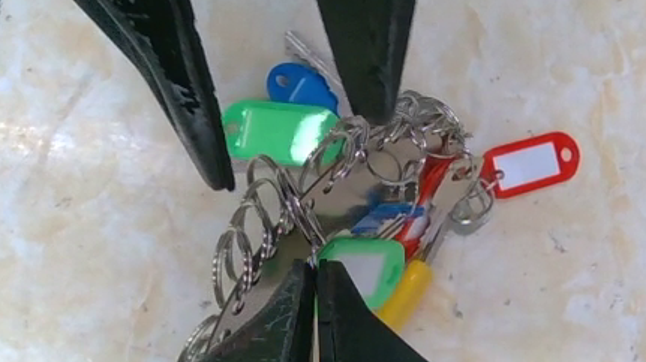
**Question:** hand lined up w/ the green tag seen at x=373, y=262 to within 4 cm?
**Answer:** Yes

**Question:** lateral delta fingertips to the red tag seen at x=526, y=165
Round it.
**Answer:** 8 cm right

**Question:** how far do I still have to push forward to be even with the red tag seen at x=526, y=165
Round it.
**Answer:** 9 cm

